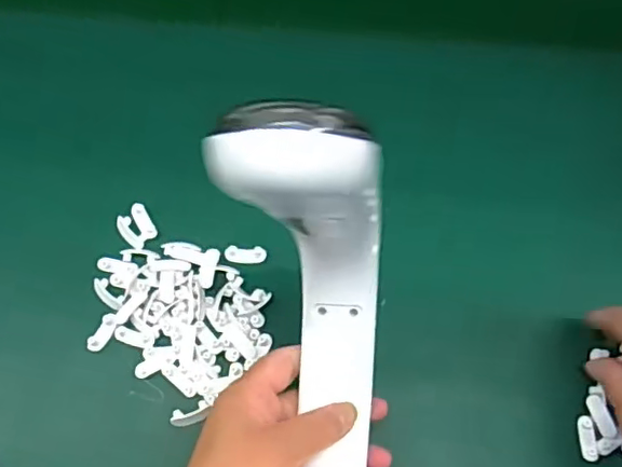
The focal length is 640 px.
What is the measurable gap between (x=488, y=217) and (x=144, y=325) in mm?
281

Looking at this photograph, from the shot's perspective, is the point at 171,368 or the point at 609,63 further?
the point at 609,63

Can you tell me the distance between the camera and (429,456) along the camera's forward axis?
40.4 centimetres

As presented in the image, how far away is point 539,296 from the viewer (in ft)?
1.573

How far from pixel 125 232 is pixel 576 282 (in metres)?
0.322

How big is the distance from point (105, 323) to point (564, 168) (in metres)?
0.365

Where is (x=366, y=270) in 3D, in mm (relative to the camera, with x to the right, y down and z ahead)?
(29, 21, 350)

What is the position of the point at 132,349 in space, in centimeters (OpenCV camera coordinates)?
(-12.0, 7.8, 41.5)

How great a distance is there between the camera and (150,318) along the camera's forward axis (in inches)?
16.51

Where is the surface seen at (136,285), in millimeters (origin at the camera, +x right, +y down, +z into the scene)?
(-119, 36, 428)

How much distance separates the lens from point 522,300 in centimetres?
47.9

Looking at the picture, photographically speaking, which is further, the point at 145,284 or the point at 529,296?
the point at 529,296

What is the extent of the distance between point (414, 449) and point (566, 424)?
10.0cm

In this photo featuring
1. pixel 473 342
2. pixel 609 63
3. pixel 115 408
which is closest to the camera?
pixel 115 408

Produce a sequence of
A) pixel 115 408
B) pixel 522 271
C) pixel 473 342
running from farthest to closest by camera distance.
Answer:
1. pixel 522 271
2. pixel 473 342
3. pixel 115 408

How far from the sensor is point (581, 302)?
469 millimetres

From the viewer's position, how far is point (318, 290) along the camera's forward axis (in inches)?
14.16

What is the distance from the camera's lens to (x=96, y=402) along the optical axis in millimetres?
402

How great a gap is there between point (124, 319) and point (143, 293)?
21 millimetres

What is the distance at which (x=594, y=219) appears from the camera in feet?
1.653

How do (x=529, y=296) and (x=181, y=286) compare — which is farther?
(x=529, y=296)

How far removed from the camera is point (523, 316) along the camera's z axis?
0.463 meters

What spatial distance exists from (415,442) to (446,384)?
4.6 cm
